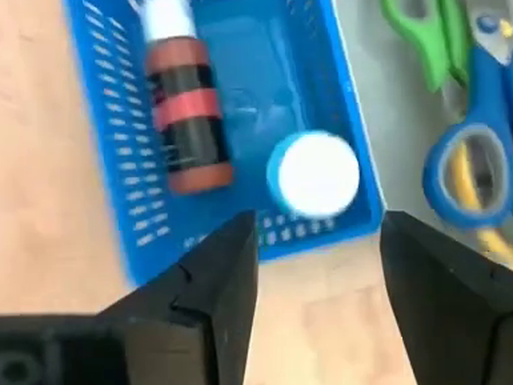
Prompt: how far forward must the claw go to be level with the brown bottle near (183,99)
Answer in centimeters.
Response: 10.7 cm

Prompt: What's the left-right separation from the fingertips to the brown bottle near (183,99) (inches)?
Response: 2.2 in left

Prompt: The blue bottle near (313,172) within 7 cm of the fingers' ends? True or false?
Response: True

